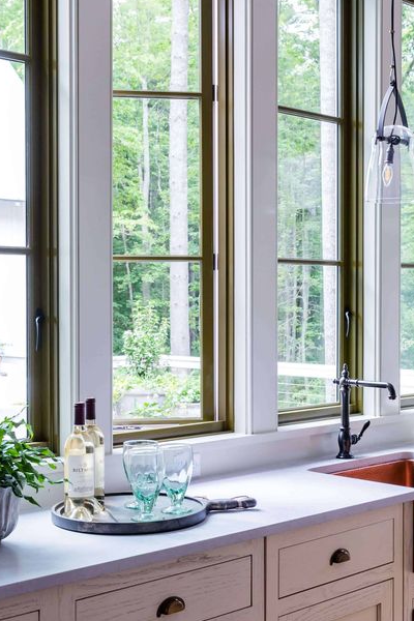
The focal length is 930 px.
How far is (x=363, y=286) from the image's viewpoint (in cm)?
346

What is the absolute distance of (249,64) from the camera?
2943 mm

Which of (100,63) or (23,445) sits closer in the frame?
(23,445)

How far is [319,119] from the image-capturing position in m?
3.33

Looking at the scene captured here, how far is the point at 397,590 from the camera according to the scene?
2.54 metres

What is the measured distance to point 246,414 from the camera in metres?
2.95

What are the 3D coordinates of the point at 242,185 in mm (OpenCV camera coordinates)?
(114, -395, 2958)

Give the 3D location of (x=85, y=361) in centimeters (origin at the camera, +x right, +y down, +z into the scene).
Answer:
(-32, 14, 251)

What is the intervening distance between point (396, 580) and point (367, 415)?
0.96 meters

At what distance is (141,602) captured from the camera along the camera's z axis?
1.94 metres

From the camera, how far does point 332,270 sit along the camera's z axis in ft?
11.2

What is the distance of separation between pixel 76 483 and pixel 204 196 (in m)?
1.11

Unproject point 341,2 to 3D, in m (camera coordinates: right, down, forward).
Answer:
(0.50, -1.14, 3.45)

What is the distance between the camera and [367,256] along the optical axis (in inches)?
135

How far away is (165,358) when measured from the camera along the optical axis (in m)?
2.86

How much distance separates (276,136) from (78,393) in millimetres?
1114

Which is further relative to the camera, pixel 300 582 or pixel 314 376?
pixel 314 376

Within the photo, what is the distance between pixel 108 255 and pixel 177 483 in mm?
676

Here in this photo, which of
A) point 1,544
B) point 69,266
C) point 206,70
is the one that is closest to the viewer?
point 1,544

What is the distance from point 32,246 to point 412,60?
6.38ft

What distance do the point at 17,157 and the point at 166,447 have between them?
882 millimetres

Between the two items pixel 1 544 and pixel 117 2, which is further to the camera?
pixel 117 2

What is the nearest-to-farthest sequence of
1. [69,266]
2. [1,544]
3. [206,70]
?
[1,544] < [69,266] < [206,70]
